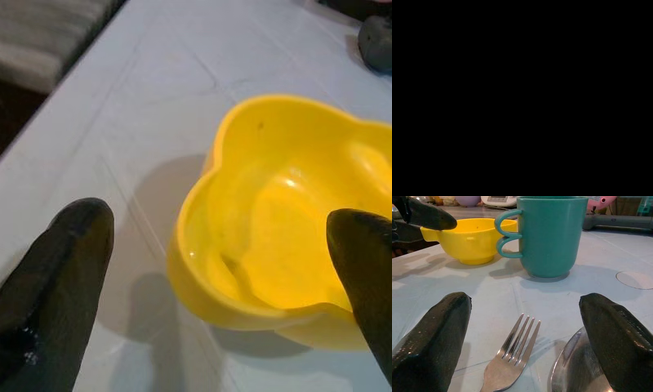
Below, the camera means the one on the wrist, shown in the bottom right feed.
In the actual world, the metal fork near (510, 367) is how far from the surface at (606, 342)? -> ~6.6 cm.
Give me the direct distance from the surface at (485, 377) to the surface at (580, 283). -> ~14.9 cm.
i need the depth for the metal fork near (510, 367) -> ~11.1 cm.
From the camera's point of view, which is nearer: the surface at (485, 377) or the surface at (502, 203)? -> The surface at (485, 377).
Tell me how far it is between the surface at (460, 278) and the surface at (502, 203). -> ~61.5 cm.
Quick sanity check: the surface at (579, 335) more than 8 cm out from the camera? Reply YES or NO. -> YES.
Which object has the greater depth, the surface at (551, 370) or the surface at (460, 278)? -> The surface at (460, 278).
